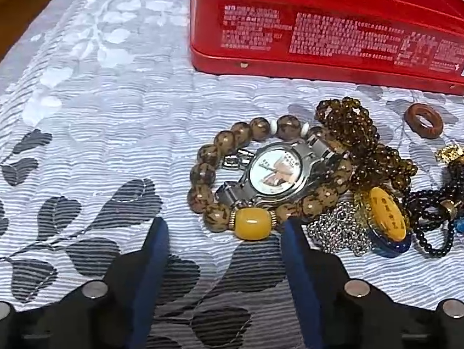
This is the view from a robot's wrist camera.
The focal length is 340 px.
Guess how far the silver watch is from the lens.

0.144 m

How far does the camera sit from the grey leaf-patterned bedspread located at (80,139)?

0.162 m

